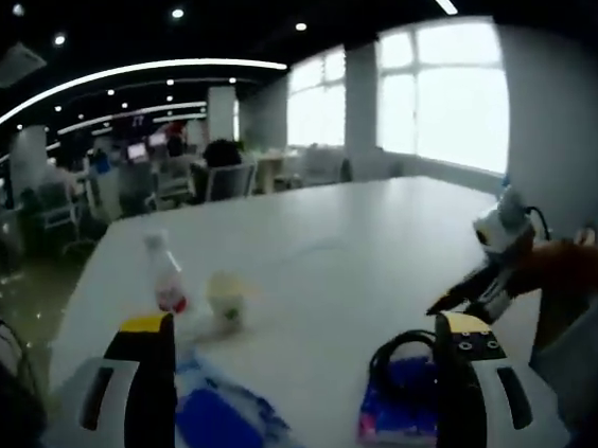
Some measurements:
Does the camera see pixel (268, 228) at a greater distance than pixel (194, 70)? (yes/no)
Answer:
No
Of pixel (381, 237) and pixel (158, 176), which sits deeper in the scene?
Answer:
Pixel (158, 176)
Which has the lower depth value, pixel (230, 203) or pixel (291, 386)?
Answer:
Pixel (291, 386)
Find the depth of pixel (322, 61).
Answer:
3102 millimetres
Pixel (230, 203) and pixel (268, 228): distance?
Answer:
350 millimetres
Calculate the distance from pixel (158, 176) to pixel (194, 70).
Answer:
3051 millimetres
